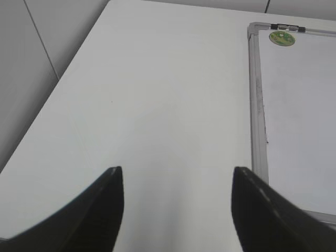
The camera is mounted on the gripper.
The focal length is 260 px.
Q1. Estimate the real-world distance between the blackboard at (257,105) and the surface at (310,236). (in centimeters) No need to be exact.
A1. I get 41 cm.

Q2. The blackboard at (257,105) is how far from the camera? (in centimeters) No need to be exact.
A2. Depth: 46 cm.

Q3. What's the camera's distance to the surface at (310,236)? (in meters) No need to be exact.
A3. The surface at (310,236) sits about 0.07 m away.

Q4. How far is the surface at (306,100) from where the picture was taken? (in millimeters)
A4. Somewhere near 469 mm.

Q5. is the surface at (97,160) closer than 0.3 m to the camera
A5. no

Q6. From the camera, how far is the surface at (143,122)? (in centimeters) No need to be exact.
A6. 44 cm.

